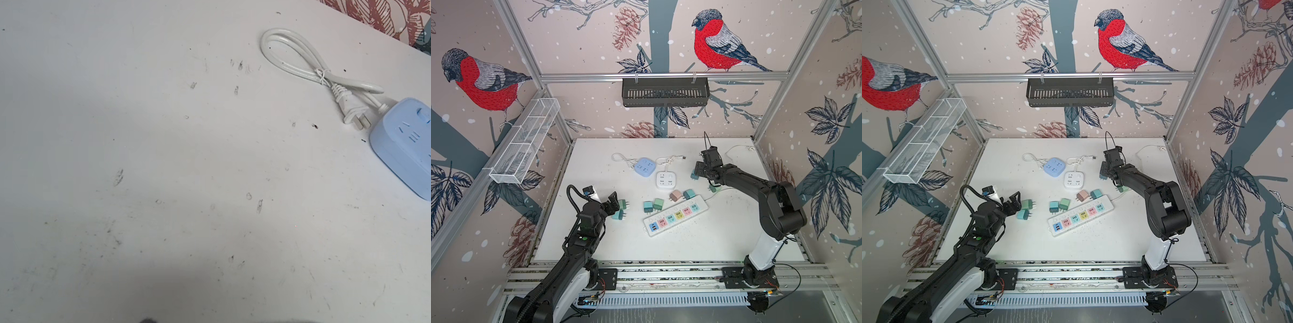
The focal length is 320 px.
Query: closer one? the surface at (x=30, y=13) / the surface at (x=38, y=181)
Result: The surface at (x=38, y=181) is closest.
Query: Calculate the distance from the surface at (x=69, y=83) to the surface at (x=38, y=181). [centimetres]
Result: Straight line: 8.3 centimeters.
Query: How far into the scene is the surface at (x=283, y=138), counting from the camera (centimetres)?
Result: The depth is 29.0 centimeters.
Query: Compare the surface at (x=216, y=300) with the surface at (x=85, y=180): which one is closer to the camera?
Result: Looks like the surface at (x=216, y=300).
